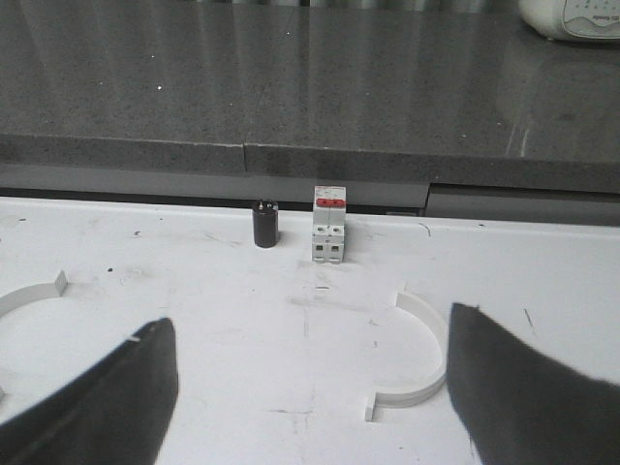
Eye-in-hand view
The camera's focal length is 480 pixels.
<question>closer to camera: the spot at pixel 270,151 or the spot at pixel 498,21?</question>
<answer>spot at pixel 270,151</answer>
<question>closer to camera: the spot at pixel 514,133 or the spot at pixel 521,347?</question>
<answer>spot at pixel 521,347</answer>
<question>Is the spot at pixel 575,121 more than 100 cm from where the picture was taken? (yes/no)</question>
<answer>No</answer>
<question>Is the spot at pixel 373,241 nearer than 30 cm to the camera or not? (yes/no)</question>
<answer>No</answer>
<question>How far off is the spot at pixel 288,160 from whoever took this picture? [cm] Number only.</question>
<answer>56.2</answer>
